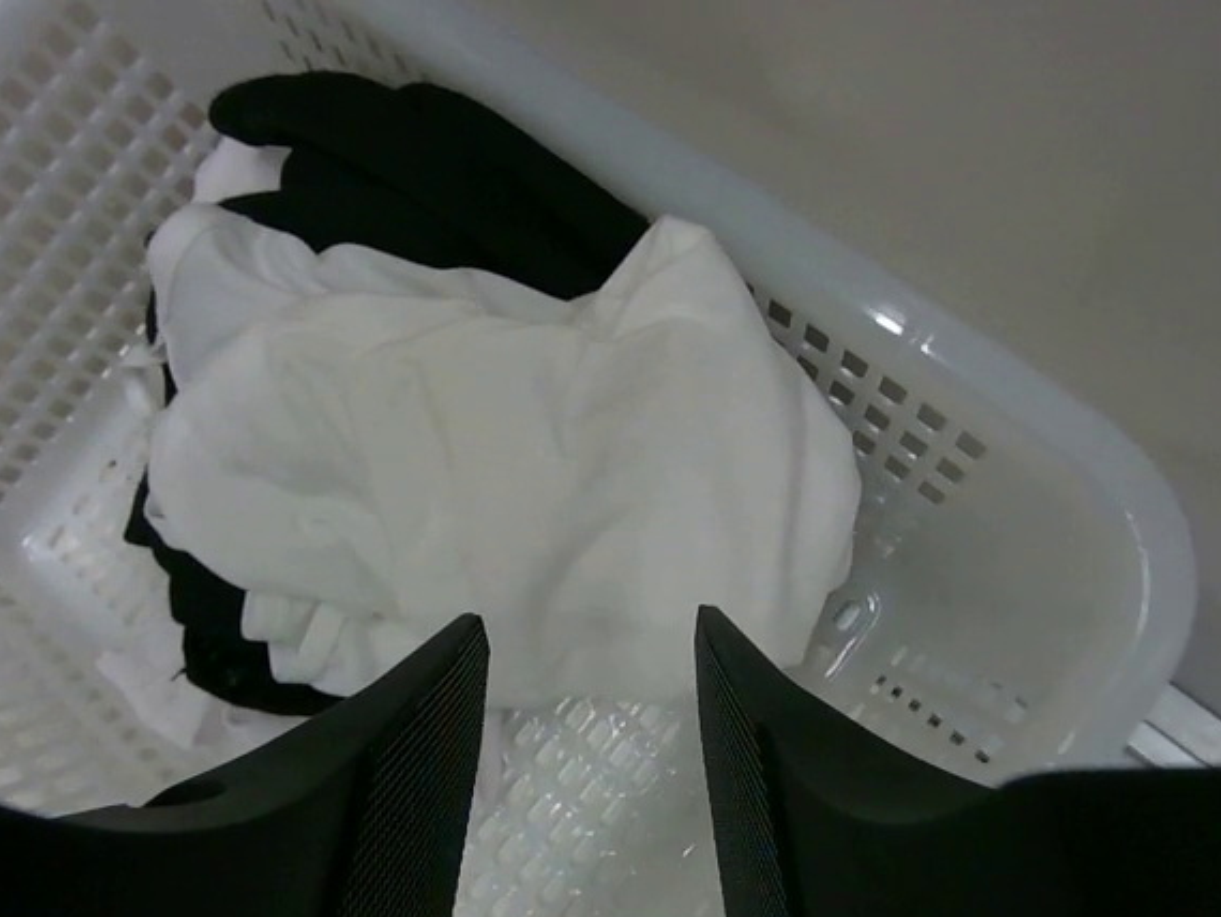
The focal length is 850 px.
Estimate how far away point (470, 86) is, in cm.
20.7
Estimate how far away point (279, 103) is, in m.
0.236
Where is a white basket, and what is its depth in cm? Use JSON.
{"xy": [1005, 630], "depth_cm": 21.0}
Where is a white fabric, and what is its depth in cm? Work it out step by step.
Pixel: (401, 444)
Opposite edges: (153, 450), (856, 470)
Size in the image = sqrt((856 - 153)^2 + (470 - 450)^2) = 703 px
Actual size: about 18.6 cm
Distance from the camera = focal length * actual size / size in the image = 850 * 18.6 / 703 = 22.5 cm
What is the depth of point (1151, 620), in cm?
16.1
